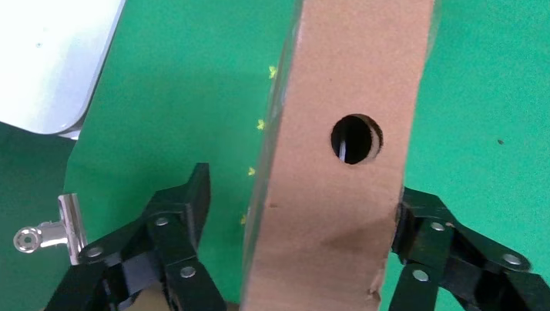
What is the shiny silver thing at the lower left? A T-shaped metal piece
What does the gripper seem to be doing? Reaching around or gripping a cardboard box
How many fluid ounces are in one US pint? 16 fluid ounces
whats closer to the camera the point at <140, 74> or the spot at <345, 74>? The spot at <345, 74>
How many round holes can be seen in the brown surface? There is one round hole.
